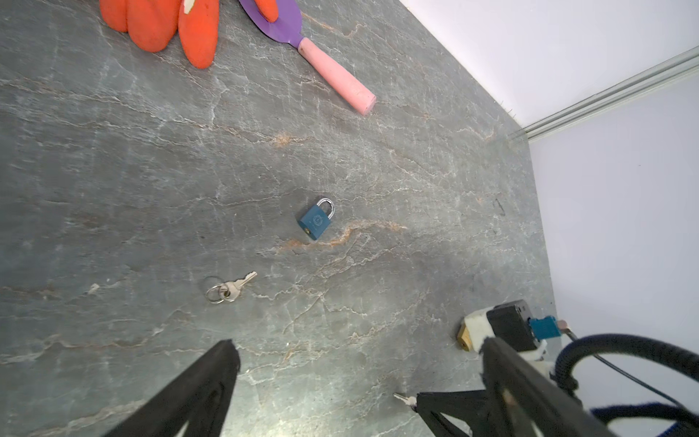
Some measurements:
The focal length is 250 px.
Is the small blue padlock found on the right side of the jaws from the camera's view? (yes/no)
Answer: No
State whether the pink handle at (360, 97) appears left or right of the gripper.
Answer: right
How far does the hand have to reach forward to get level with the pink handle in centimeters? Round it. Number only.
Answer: 25
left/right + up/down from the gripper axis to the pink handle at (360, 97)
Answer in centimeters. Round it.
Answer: right by 1 / up by 7
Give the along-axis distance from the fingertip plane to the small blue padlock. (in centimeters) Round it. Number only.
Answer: 15
